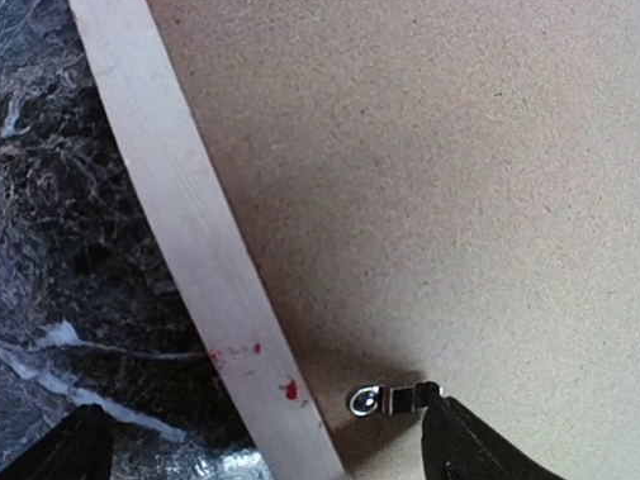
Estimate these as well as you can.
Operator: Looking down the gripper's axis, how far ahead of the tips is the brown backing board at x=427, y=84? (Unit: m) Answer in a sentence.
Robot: The approach-axis offset between the TCP and the brown backing board at x=427, y=84 is 0.041 metres.
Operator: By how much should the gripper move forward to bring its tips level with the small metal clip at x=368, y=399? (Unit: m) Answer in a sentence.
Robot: Along where the gripper points, the separation between its tips and the small metal clip at x=368, y=399 is 0.008 metres.
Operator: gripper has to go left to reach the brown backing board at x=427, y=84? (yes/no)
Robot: No.
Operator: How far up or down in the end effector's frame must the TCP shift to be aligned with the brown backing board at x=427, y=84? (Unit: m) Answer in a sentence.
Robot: The gripper's vertical error to the brown backing board at x=427, y=84, expressed in its own frame, is 0.072 metres up.
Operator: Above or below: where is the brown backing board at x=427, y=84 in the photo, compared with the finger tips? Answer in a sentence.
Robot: In the photo, the brown backing board at x=427, y=84 is above the finger tips.
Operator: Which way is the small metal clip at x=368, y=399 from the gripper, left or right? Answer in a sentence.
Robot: Relative to the end effector, the small metal clip at x=368, y=399 falls on the right.
